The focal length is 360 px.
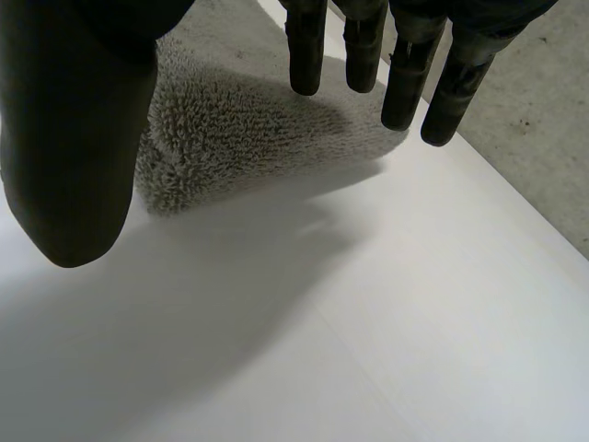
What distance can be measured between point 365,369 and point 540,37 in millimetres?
564

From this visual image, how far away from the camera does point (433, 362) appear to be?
230 millimetres

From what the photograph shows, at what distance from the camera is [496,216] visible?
17.78 inches

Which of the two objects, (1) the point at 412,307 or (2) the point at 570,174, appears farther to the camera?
(2) the point at 570,174

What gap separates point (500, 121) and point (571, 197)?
0.510 ft

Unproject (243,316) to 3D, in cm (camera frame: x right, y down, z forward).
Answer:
(-2.5, 5.2, 19.1)

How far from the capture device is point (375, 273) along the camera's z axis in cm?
25.8

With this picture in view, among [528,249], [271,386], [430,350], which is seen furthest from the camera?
[528,249]

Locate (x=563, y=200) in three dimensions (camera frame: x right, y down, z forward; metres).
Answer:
(0.416, -0.027, 0.548)

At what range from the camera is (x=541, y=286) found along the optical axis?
1.265ft

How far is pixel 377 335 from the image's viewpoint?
0.222 m

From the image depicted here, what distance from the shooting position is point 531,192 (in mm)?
571

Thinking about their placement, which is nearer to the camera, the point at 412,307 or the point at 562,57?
the point at 412,307

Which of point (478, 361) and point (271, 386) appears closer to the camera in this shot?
point (271, 386)

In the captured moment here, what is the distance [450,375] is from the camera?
9.11 inches

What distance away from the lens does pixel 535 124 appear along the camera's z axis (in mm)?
546

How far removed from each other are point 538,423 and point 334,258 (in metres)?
0.178

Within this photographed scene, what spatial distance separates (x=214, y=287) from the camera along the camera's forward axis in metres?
0.193

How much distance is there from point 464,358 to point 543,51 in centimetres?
49.8

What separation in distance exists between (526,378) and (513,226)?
9.76 inches

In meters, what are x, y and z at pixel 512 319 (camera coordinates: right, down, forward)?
(0.189, 0.087, 0.307)

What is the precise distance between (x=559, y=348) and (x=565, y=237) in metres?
0.319

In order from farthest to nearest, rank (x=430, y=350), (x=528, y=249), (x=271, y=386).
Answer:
(x=528, y=249) > (x=430, y=350) > (x=271, y=386)
